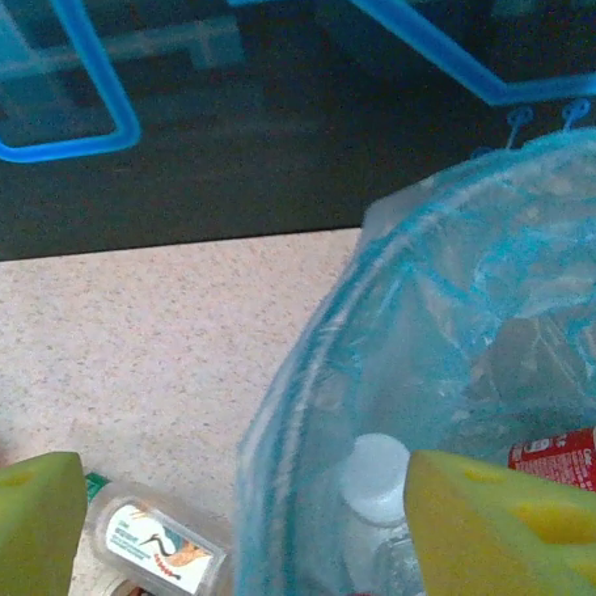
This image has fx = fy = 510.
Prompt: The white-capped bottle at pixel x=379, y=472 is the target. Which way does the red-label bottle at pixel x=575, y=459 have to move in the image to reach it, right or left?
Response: Left

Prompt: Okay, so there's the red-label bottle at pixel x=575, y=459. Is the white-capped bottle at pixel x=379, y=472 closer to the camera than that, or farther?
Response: Closer

